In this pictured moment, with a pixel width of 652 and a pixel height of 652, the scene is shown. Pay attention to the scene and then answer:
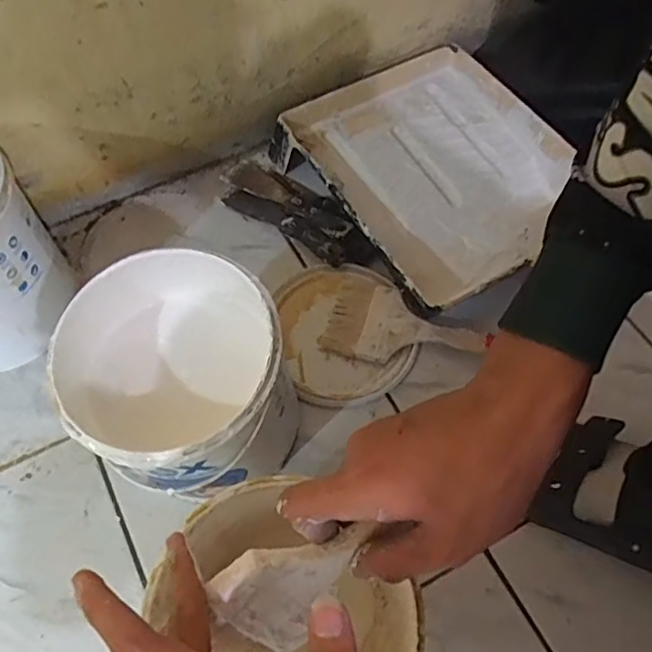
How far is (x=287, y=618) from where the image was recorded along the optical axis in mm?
323

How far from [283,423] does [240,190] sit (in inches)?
13.43

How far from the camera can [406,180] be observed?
2.554 feet

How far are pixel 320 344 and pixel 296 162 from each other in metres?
0.27

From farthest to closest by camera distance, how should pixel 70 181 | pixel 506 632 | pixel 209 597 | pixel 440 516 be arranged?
pixel 70 181, pixel 506 632, pixel 209 597, pixel 440 516

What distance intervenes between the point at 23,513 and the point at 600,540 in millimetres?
562

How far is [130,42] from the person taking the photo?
0.64 m

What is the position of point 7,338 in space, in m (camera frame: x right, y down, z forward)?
(-0.338, 0.014, 0.625)

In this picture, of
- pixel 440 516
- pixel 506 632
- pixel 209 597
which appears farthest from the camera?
pixel 506 632

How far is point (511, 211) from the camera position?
0.77 m

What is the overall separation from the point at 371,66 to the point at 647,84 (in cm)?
64.1

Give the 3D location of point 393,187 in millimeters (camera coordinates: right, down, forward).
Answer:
(89, -182, 772)

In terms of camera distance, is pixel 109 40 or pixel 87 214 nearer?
pixel 109 40

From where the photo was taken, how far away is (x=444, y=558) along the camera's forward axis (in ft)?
0.90

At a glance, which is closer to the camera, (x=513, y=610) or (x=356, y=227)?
(x=513, y=610)

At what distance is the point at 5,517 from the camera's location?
0.59m

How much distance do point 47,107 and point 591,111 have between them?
2.130ft

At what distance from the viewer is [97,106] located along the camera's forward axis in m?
0.68

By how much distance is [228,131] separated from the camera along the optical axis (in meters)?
0.80

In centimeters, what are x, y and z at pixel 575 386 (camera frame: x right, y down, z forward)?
(11.0, 2.7, 26.0)

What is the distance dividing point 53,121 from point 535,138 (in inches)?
23.50

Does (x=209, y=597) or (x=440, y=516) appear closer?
(x=440, y=516)

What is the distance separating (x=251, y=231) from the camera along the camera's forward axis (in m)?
0.77
